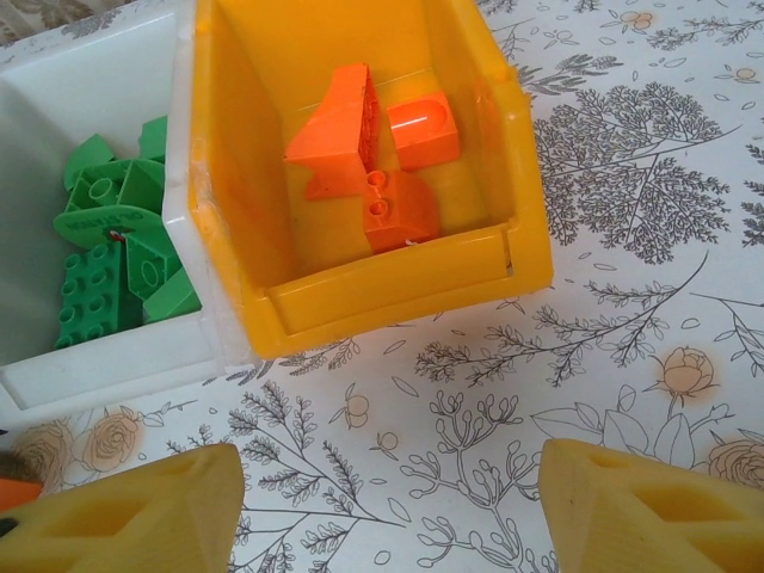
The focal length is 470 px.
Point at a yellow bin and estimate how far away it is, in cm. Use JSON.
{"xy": [303, 279], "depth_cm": 17.6}
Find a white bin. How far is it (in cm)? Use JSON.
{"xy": [104, 82], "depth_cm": 24.7}
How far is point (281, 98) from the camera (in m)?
0.276
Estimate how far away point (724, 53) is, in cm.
23.9
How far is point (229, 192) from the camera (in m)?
0.178
